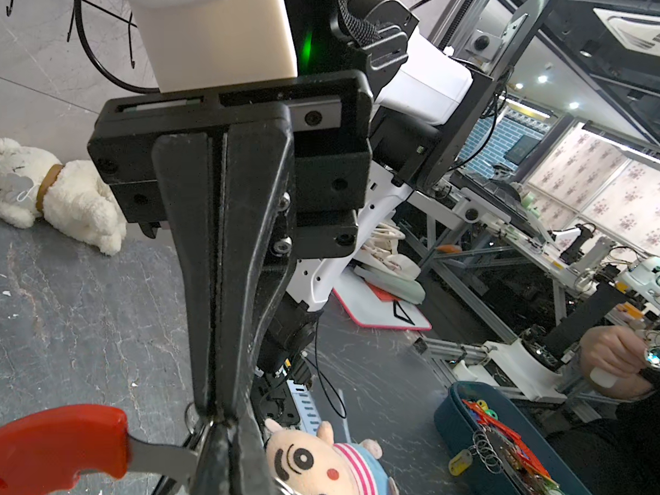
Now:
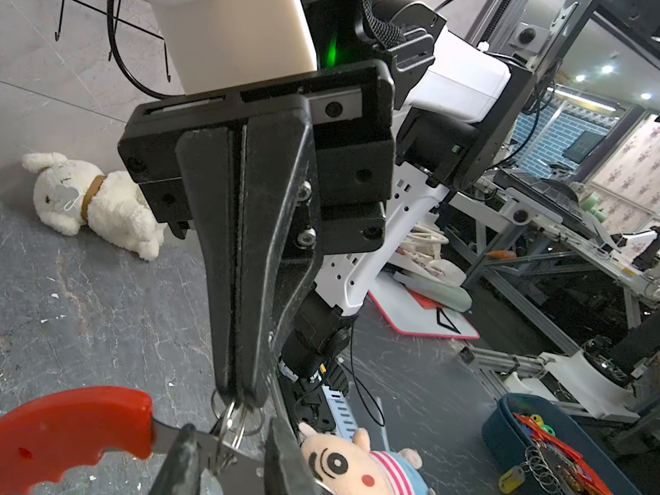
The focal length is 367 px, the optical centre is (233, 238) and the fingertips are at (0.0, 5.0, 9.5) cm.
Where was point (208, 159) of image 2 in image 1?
[187, 169]
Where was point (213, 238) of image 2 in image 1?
[192, 251]
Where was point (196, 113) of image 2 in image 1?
[173, 115]
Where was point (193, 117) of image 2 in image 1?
[170, 119]
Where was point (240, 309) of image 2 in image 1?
[220, 327]
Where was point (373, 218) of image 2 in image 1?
[346, 226]
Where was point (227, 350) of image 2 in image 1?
[207, 368]
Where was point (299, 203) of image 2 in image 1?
[278, 214]
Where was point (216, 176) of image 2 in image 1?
[196, 186]
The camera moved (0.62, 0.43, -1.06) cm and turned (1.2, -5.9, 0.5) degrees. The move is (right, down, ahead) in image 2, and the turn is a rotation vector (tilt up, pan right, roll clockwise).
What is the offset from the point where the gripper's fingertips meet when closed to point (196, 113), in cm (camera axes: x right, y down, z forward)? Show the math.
Match in image 1: (173, 115)
Lens distortion: small
Corrected for the turn = (173, 115) rotated by (-1.2, 5.9, -0.5) degrees = (211, 125)
Shift in x = 211 - 196 = 15 px
Pixels from centre = 211 - 233 = -22 px
Depth = (focal length * move right - pixels from centre * move ahead) / shift = (367 * 0.62 - (-22) * (-1.06)) / 15 = (227.54 - 23.32) / 15 = 204.22 / 15 = 13.6 cm
Right of the camera ≈ -1.4 cm
Down from the camera ≈ -4.4 cm
From the fingertips = (right, down, depth) - fingertips = (-1.4, -4.4, 13.6) - (0.0, 5.0, 9.5) = (-1.4, -9.4, 4.1) cm
Between the fingers? no
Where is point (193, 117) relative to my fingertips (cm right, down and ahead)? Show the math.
Match in image 1: (170, 119)
Lens distortion: small
Corrected for the turn = (170, 119) rotated by (-1.2, 5.9, -0.5) degrees = (208, 129)
Shift in x = 208 - 193 = 15 px
Pixels from centre = 208 - 233 = -25 px
Depth = (focal length * move right - pixels from centre * move ahead) / shift = (367 * 0.62 - (-25) * (-1.06)) / 15 = (227.54 - 26.5) / 15 = 201.04 / 15 = 13.4 cm
Right of the camera ≈ -1.5 cm
Down from the camera ≈ -4.2 cm
From the fingertips = (right, down, depth) - fingertips = (-1.5, -4.2, 13.4) - (0.0, 5.0, 9.5) = (-1.5, -9.2, 3.9) cm
Between the fingers? no
